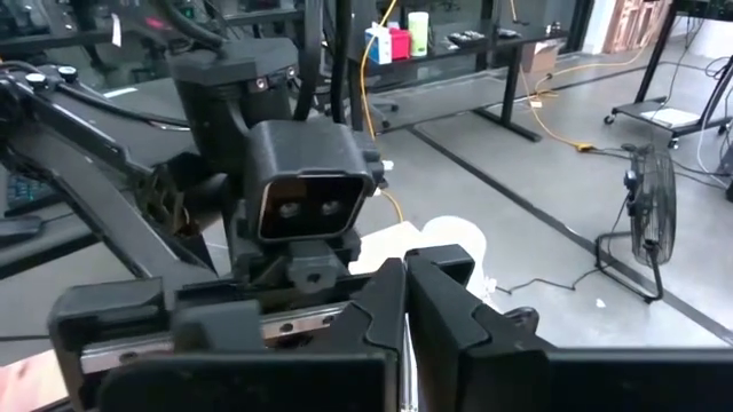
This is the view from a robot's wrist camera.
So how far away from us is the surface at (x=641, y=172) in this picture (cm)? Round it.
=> 155 cm
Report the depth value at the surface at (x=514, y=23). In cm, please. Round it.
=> 267 cm
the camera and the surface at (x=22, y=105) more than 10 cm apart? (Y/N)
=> Y
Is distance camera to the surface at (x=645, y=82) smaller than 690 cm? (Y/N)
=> Y
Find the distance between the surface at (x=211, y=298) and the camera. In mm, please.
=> 149 mm
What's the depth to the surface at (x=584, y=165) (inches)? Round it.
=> 100 in
